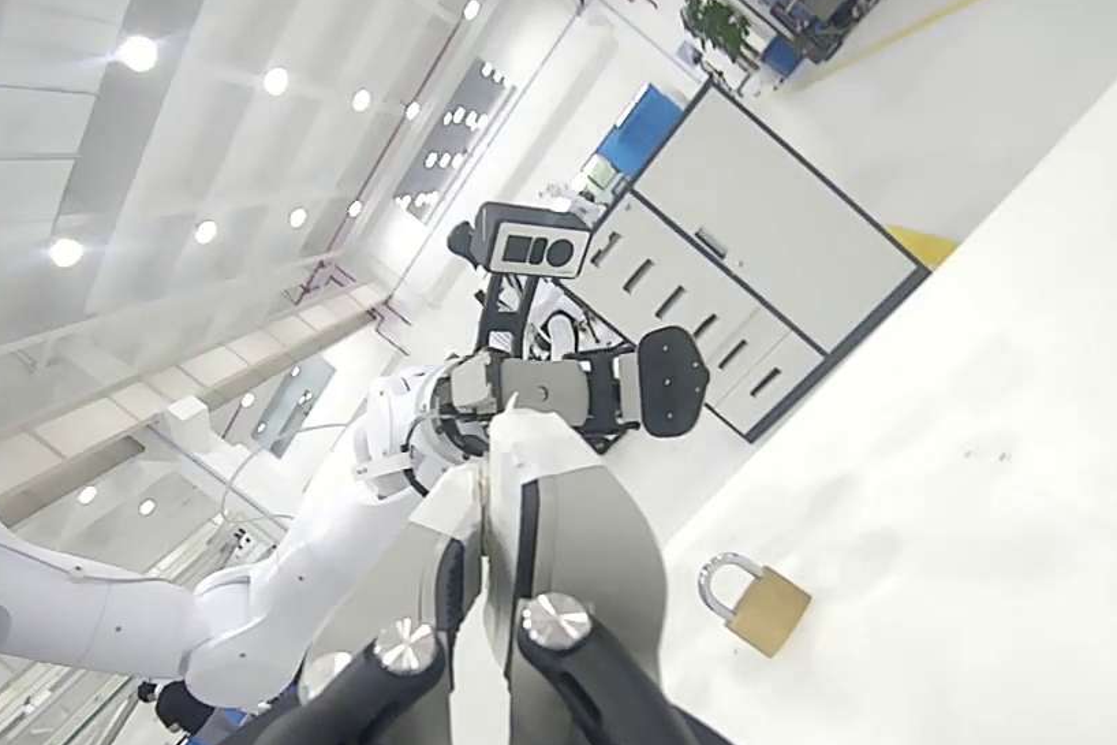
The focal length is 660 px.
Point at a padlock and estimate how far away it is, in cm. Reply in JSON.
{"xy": [774, 603], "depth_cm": 38.4}
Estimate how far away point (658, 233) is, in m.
2.270
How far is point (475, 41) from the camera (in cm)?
606.5
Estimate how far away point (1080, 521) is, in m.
0.261
